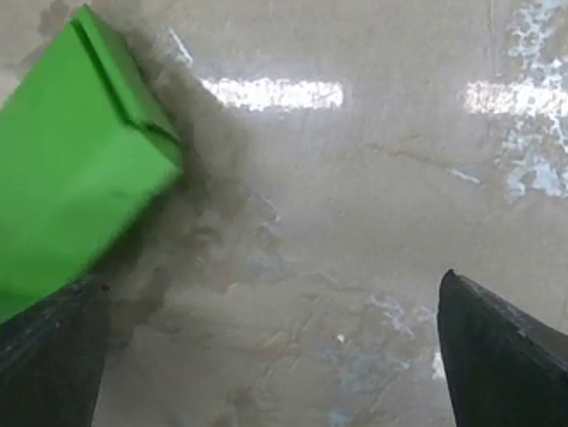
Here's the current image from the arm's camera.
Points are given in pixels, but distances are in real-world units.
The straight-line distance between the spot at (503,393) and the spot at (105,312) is 8.5cm.
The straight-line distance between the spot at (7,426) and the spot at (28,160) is 20.7cm.
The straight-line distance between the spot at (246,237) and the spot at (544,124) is 12.7cm.
